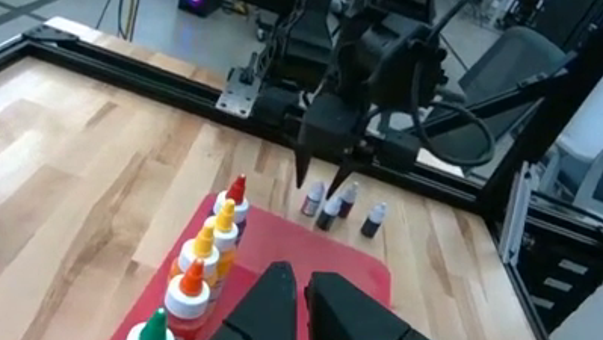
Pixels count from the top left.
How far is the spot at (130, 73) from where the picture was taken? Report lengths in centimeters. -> Approximately 72.2 centimeters.
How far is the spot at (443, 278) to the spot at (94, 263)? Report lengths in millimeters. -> About 401 millimeters apart.
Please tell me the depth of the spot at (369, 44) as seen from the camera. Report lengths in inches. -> 18.3 inches, roughly.
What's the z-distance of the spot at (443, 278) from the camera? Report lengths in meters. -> 0.598 meters from the camera.
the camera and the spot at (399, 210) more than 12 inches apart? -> yep
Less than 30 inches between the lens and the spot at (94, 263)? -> yep
